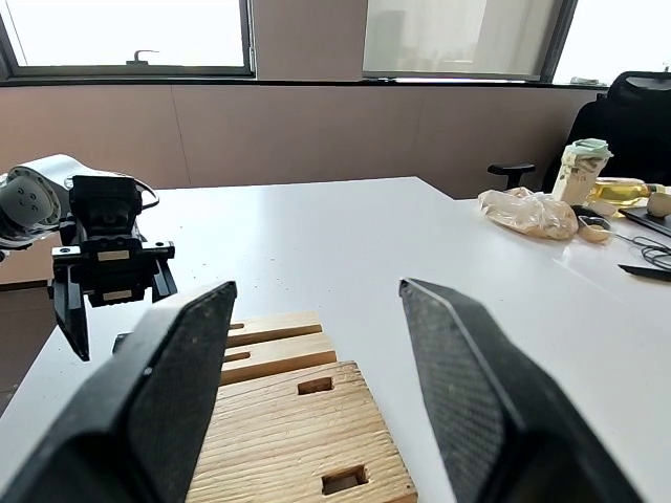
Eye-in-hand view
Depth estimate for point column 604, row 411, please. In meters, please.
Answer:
0.31 meters
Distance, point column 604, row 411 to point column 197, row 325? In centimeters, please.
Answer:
40 centimeters
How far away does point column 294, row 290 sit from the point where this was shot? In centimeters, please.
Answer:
47 centimeters
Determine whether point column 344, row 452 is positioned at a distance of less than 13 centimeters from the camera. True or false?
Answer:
false
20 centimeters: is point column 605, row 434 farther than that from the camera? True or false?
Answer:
true
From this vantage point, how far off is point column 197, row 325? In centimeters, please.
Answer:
8 centimeters
